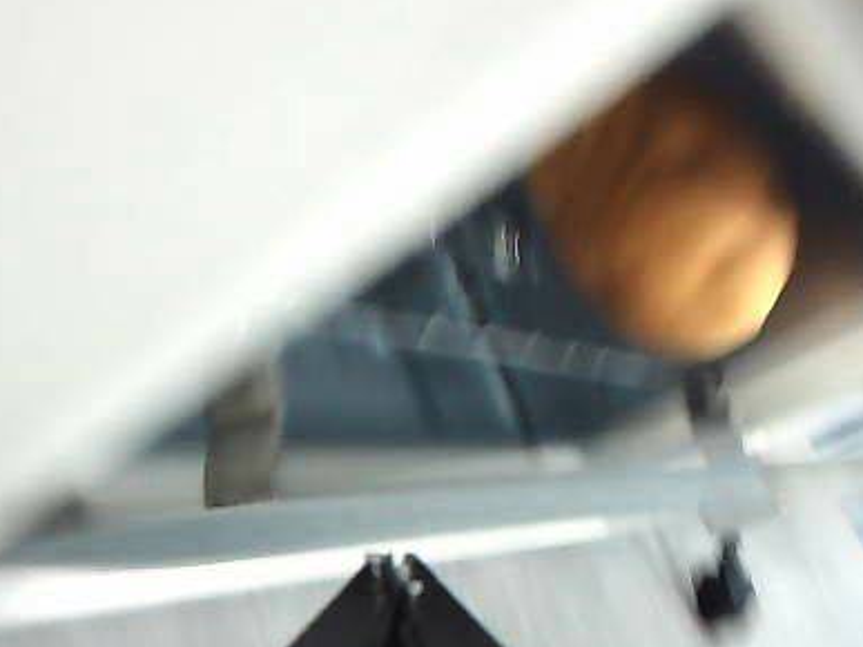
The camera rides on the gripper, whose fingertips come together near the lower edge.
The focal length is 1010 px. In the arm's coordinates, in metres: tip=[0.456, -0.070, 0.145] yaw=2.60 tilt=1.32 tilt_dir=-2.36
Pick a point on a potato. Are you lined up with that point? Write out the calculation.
Potato: pixel (661, 224)
Where the gripper would land, going straight down: below the image
Error right in the image ≈ 0.093 m
Error up in the image ≈ 0.181 m
Image right, in the arm's axes = (cos(yaw), sin(yaw)) = (cos(2.60), sin(2.60)) = (-0.857, 0.516)
Image up, in the arm's axes = (-sin(yaw), cos(yaw)) = (-0.516, -0.857)
Move = error right × image right + error up × image up = 0.093 × (-0.857, 0.516) + 0.181 × (-0.516, -0.857) = (-0.173, -0.107) m
Goal = tip + move = (0.456, -0.070) + (-0.173, -0.107) = (0.283, -0.177) m
Length of the move = √((-0.173)² + (-0.107)²) = 0.203 m
Lined up (within 0.02 m)? 0.203 ≥ 0.02, so no
